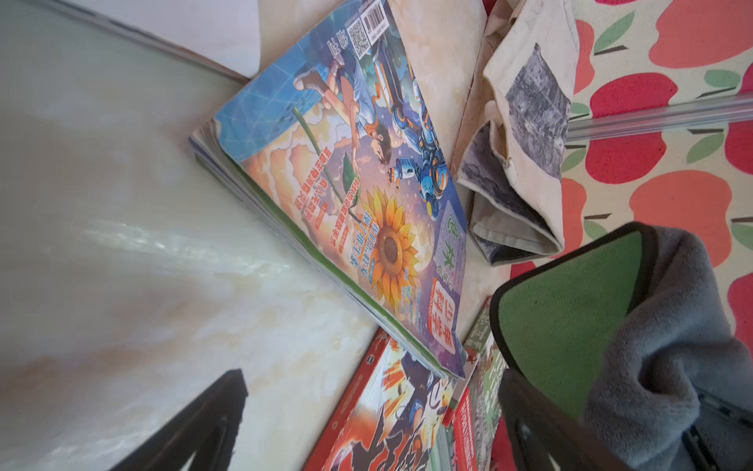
(1) How far does the TCP still need to travel forward to reach the level of the book at (320,144)?
Solution: 9.4 centimeters
(2) Please report the distance between the fingertips and the grey cloth at (673,349).
Solution: 21.3 centimeters
(3) Tell me how to nudge the arm so it's aiming right at the book at (320,144).
Solution: left by 3.0 centimeters / up by 6.1 centimeters
